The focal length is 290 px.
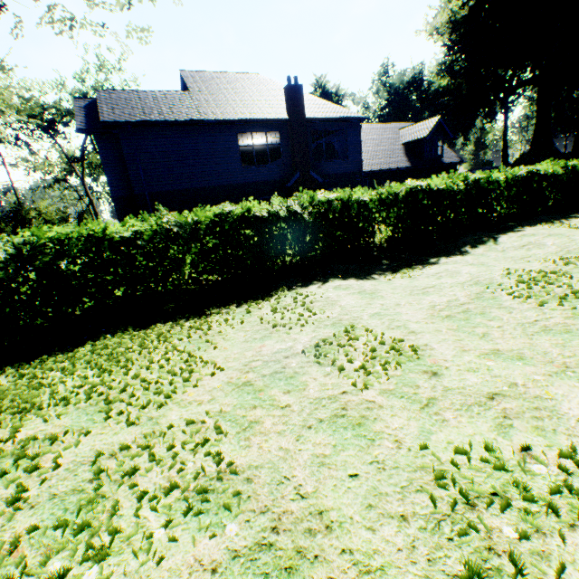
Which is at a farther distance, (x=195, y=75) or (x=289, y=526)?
(x=195, y=75)

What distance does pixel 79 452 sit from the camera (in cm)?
320

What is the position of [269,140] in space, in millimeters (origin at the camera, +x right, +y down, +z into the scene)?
(-1579, -11542, 22453)

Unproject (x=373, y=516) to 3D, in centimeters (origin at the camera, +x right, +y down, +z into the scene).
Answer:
(63, 169, 216)

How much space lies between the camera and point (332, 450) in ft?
9.07

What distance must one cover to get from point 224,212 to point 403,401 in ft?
21.5

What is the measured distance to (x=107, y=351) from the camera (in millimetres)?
5539

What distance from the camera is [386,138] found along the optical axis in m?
24.9

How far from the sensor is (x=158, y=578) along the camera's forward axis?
199cm

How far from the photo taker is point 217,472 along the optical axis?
2654 mm

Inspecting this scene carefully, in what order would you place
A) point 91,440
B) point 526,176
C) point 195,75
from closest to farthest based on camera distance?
point 91,440
point 526,176
point 195,75

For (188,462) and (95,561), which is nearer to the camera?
(95,561)

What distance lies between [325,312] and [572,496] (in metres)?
4.26

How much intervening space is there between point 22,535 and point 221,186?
678 inches

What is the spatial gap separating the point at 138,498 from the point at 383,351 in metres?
3.37

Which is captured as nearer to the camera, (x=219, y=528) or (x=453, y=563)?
(x=453, y=563)

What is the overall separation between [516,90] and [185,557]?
6118 centimetres

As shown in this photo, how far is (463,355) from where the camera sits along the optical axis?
3.98m

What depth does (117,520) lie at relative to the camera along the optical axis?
2410 millimetres

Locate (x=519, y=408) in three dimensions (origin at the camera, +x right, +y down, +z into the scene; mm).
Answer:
(2358, 1218, 2965)

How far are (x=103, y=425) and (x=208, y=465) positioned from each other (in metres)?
1.72

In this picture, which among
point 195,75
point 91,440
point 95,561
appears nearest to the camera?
point 95,561

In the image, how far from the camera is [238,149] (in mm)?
17344
